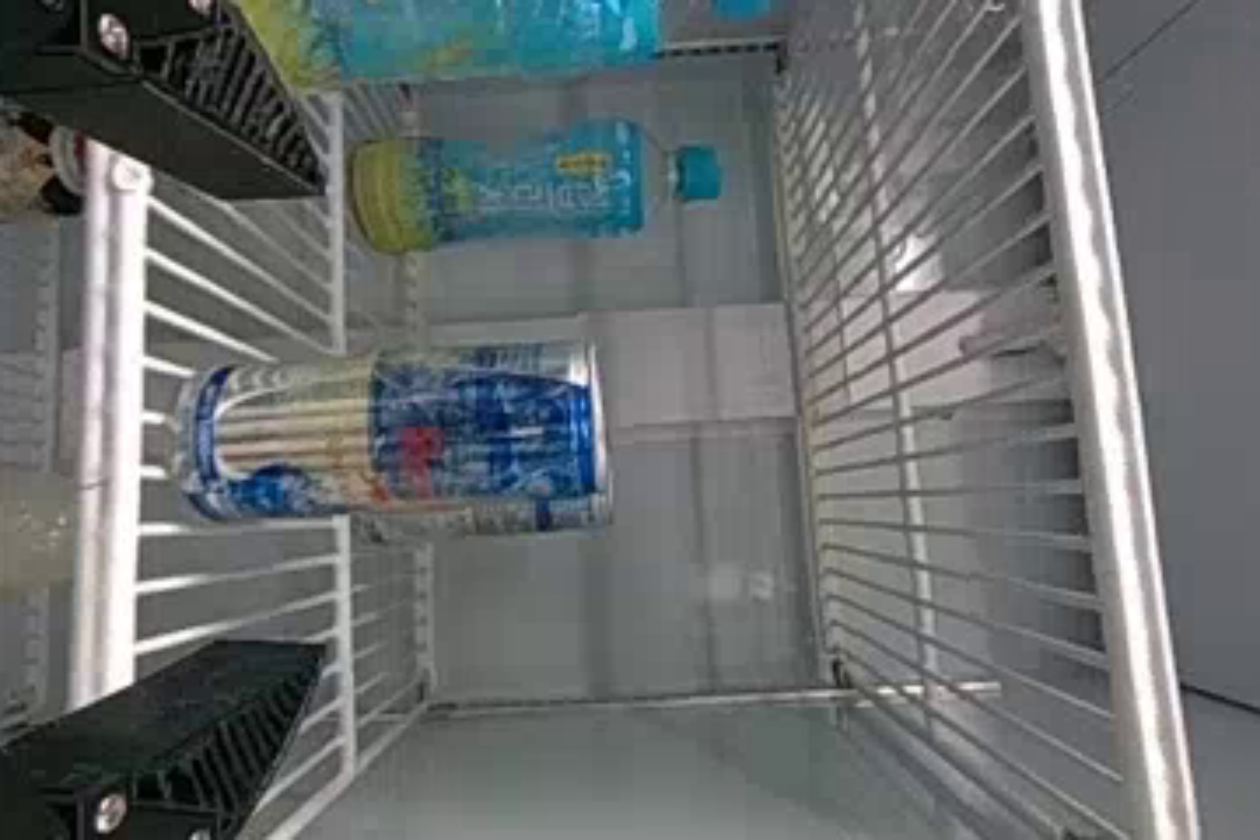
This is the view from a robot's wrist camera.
Figure out the length of the can near x=393, y=428. Roughly is fine. Answer in a sentence. The actual length of the can near x=393, y=428 is close to 5 inches.
Does a 1.5 inches opening suffice to grasp the can near x=393, y=428 across its width? Return a boolean. false
What's the depth of the can near x=393, y=428 in this frame? Roughly is fine. Answer in a sentence. The camera's distance to the can near x=393, y=428 comes out to 9 inches.
